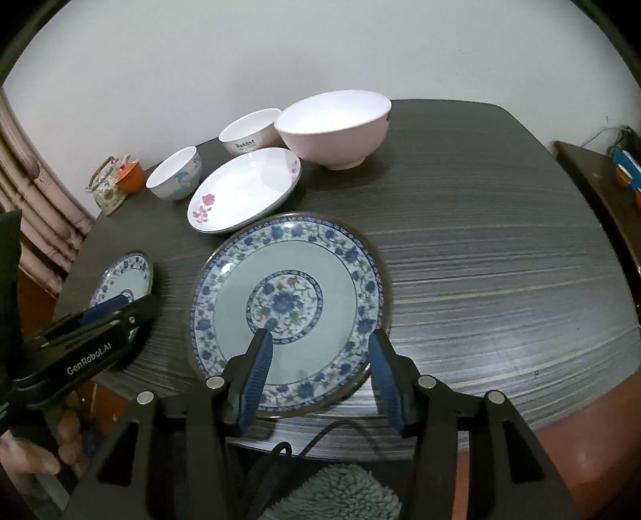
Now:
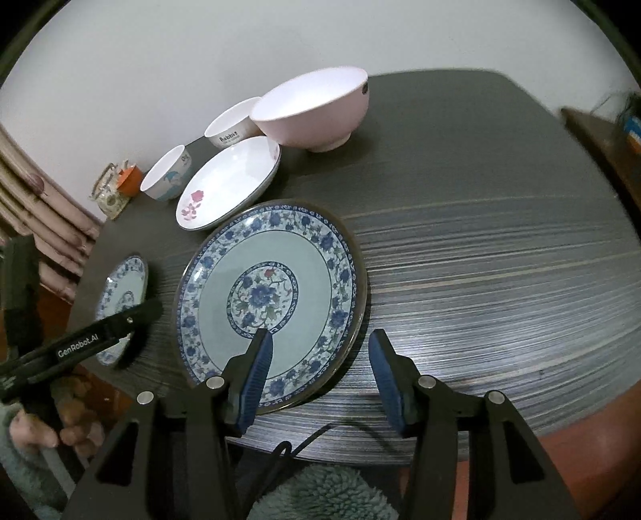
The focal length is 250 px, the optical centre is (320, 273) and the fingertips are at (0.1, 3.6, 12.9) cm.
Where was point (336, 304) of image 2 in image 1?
[362, 312]
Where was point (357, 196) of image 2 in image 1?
[375, 215]
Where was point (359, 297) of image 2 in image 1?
[387, 306]
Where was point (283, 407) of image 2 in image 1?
[312, 409]
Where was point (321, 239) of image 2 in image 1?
[345, 252]
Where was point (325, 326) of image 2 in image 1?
[352, 332]
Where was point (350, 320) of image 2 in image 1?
[379, 326]
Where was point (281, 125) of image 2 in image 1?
[306, 141]
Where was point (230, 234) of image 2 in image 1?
[250, 240]
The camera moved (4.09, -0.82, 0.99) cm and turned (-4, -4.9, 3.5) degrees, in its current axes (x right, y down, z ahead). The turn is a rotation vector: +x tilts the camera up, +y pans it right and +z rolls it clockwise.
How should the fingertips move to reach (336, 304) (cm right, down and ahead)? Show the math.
Same point in image 1: (362, 312)
Lens distortion: small
Without the rotation = (362, 312) rotated by (4, 4.9, -3.5) degrees = (386, 292)
Shift in x = 386 - 336 = 50 px
Pixels from centre = 386 - 320 = 66 px
Depth = (focal length * move right - pixels from centre * move ahead) / shift = (250 * 4.09 - 66 * 0.99) / 50 = (1022.5 - 65.34) / 50 = 957.16 / 50 = 19.1 cm
Right of the camera = (x - centre x) * depth / focal length = (336 - 320) * 19.1 / 250 = 1.2 cm
Down from the camera = (y - centre y) * depth / focal length = (304 - 273) * 19.1 / 250 = 2.4 cm
Offset = (right, down, depth) - fingertips = (1.2, 2.4, 19.1) - (0.1, 3.6, 12.9) = (1.1, -1.2, 6.2) cm
Would the fingertips close on that exact spot? no
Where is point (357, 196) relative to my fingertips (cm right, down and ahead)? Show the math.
Same point in image 1: (375, 215)
Lens distortion: small
Without the rotation = (375, 215) rotated by (4, 4.9, -3.5) degrees = (395, 191)
Shift in x = 395 - 357 = 38 px
Pixels from centre = 395 - 320 = 75 px
Depth = (focal length * move right - pixels from centre * move ahead) / shift = (250 * 4.09 - 75 * 0.99) / 38 = (1022.5 - 74.25) / 38 = 948.25 / 38 = 25.0 cm
Right of the camera: about 3.8 cm
Down from the camera: about -8.0 cm
Offset = (right, down, depth) - fingertips = (3.8, -8.0, 25.0) - (0.1, 3.6, 12.9) = (3.7, -11.6, 12.1) cm
Would the fingertips close on that exact spot? no
